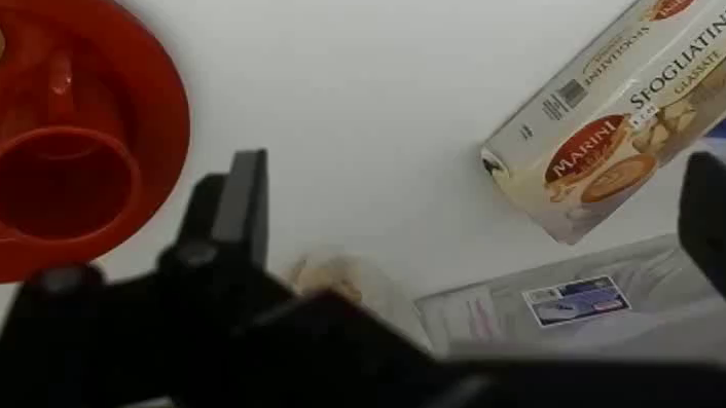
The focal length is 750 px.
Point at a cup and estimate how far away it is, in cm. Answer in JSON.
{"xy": [58, 188], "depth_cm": 50.7}
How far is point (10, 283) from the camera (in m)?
0.554
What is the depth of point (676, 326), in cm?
70.3
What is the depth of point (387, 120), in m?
0.584
